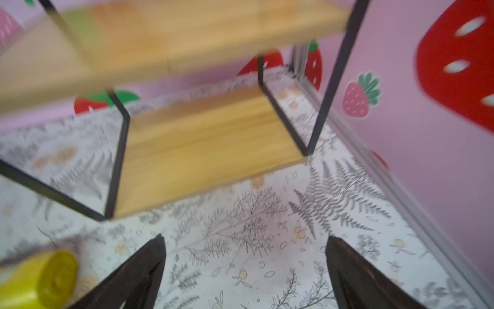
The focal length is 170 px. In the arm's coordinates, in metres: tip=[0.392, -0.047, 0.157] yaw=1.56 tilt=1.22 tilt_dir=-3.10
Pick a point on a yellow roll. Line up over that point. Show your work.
Yellow roll: at (42, 289)
Spot straight below the gripper: (260, 286)
Error right in the picture ≈ -0.207 m
Error up in the picture ≈ -0.006 m
Picture right, in the arm's axes = (cos(yaw), sin(yaw)) = (cos(1.56), sin(1.56)) = (0.011, 1.000)
Picture up, in the arm's axes = (-sin(yaw), cos(yaw)) = (-1.000, 0.011)
Move = error right * picture right + error up * picture up = -0.207 * (0.011, 1.000) + (-0.006) * (-1.000, 0.011) = (0.004, -0.207) m
Goal = tip + move = (0.392, -0.047) + (0.004, -0.207) = (0.396, -0.254) m
Length of the move = sqrt(0.004^2 + (-0.207)^2) = 0.207 m
Lined up to begin with (within 0.02 m)? 0.207 >= 0.02, so no
